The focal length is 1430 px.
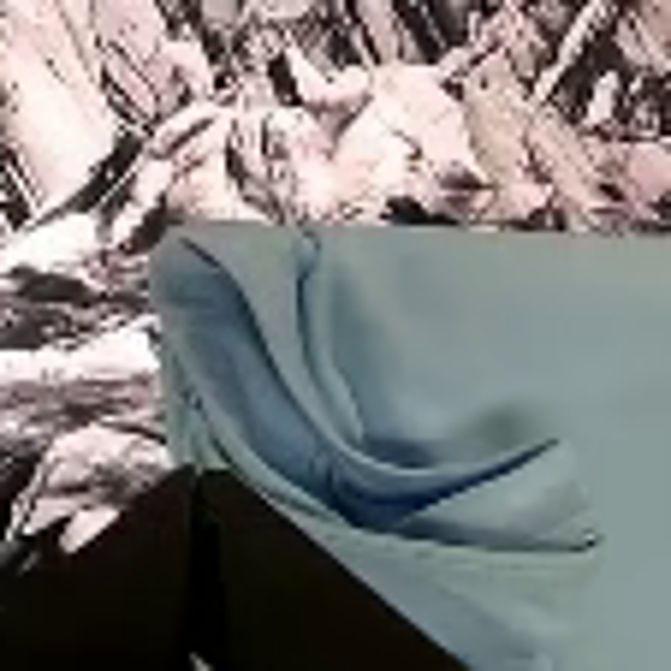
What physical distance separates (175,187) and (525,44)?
156 mm

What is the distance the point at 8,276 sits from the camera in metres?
0.489

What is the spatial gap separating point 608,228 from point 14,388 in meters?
0.243

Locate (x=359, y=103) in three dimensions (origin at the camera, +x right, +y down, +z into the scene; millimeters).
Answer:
(9, -88, 541)

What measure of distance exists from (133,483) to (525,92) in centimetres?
21.8

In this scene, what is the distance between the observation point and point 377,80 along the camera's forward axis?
21.41 inches

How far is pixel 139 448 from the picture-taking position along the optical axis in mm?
502

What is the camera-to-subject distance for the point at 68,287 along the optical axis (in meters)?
0.496

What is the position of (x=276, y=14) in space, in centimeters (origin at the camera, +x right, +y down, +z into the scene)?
(-2.2, -12.0, 53.0)

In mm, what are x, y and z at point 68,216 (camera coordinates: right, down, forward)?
(-94, -42, 498)

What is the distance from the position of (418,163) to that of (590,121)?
0.252 ft

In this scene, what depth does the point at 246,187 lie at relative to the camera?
0.522 meters

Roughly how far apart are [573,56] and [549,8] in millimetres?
21

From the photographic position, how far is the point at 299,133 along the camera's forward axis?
1.742 ft

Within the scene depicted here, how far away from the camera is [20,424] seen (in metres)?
0.487

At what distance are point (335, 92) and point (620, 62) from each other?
12.3 cm

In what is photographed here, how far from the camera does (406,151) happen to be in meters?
0.546

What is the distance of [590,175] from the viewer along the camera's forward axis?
57.4 cm
